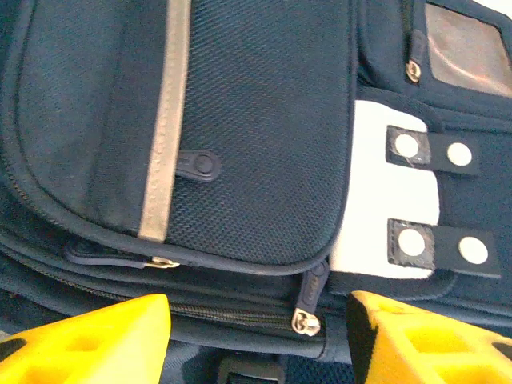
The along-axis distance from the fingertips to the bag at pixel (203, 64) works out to 8.4 centimeters.
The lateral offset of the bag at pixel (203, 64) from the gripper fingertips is 2.4 centimeters left.
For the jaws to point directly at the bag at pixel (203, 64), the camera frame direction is up.
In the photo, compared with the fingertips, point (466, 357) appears lower.
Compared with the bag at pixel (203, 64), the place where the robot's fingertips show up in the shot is lower.
